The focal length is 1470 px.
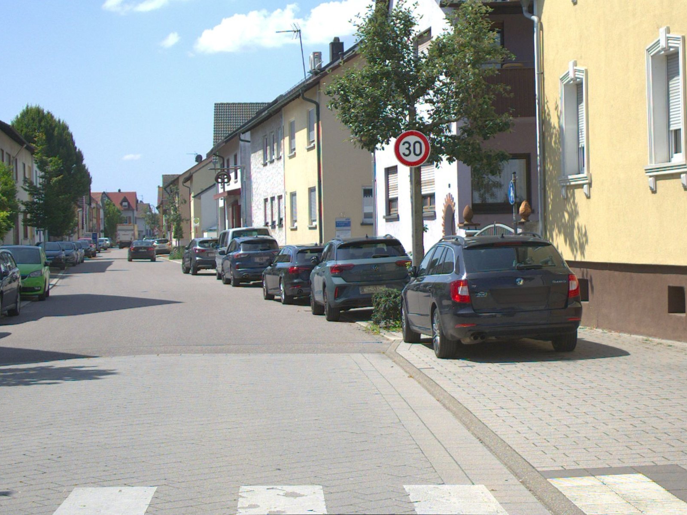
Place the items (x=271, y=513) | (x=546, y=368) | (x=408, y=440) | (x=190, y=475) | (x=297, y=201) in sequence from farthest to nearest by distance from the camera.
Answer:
(x=297, y=201) > (x=546, y=368) > (x=408, y=440) > (x=190, y=475) > (x=271, y=513)

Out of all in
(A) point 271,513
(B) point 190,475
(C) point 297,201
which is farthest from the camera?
(C) point 297,201

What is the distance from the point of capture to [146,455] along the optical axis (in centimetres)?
1060

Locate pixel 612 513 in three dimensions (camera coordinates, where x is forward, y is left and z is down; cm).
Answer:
(825, -151, 143)

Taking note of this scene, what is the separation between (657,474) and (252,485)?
258 centimetres

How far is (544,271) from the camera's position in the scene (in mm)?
17357

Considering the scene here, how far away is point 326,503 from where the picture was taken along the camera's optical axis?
340 inches

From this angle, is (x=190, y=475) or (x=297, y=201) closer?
(x=190, y=475)

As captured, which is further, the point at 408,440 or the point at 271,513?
the point at 408,440

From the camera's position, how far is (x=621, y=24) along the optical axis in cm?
2101

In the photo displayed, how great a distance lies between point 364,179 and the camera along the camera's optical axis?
4904 centimetres

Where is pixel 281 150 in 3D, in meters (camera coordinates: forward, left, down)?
(62.80, 2.65, -4.52)

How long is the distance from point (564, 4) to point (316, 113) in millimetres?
29653

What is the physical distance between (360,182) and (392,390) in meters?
34.0

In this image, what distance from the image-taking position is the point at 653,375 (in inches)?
610

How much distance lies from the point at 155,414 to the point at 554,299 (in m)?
5.92

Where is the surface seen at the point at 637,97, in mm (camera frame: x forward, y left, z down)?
(20520, -4110, -2225)

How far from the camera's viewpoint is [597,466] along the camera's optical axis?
32.3ft

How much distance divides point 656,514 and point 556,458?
2.06 m

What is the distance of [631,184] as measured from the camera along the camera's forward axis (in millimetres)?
20804

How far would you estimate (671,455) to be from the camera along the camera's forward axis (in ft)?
33.2

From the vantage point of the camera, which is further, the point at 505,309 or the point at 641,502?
the point at 505,309

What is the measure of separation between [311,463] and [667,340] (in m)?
10.4
